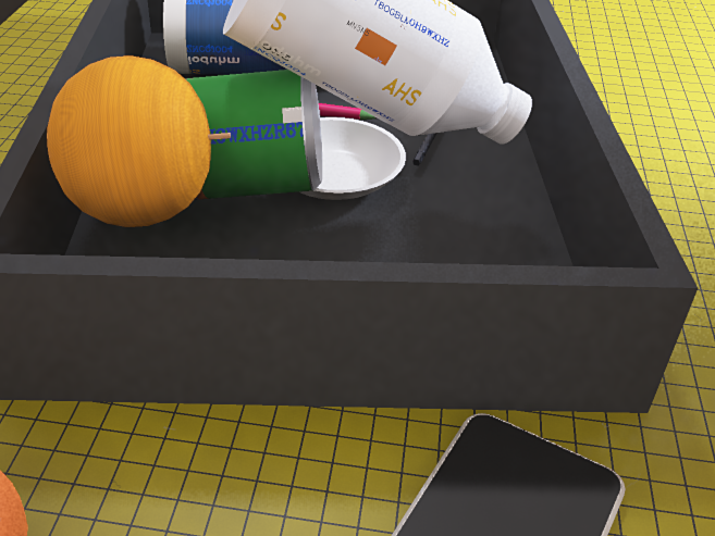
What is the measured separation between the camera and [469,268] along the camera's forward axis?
346 mm

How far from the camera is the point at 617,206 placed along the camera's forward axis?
0.400m

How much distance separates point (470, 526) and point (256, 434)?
100 millimetres

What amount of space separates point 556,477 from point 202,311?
6.28 inches

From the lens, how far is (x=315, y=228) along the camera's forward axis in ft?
1.578

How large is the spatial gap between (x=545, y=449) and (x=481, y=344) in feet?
0.170

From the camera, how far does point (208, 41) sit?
1.902 ft

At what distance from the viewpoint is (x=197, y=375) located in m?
0.368

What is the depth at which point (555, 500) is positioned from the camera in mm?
341

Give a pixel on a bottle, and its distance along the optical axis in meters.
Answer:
[386, 57], 0.404 meters

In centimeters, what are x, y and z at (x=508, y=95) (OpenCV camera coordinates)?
(8.0, -9.1, 45.0)

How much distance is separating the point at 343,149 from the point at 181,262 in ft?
0.727

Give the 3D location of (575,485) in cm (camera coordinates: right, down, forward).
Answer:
(8.8, 8.8, 34.7)

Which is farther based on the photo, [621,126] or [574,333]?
[621,126]

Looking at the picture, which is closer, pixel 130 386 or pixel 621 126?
pixel 130 386

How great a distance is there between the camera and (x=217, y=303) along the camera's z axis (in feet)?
1.122

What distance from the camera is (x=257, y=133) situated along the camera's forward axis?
429mm
